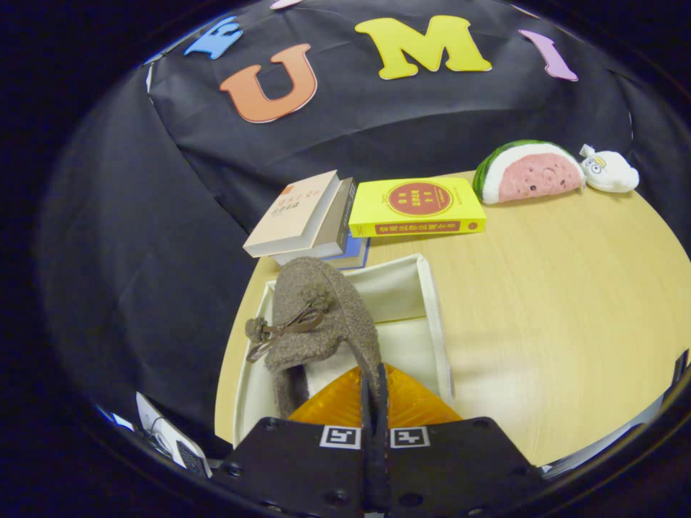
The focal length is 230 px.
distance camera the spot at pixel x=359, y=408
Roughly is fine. approx. 9 centimeters
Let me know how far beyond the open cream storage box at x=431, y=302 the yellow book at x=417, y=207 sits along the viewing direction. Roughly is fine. approx. 26 centimeters
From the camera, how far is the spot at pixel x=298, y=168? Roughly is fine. approx. 76 centimeters
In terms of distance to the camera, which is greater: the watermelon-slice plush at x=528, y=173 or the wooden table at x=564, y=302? the watermelon-slice plush
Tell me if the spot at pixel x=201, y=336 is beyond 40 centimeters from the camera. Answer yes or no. yes
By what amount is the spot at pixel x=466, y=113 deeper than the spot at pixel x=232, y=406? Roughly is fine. approx. 20 centimeters
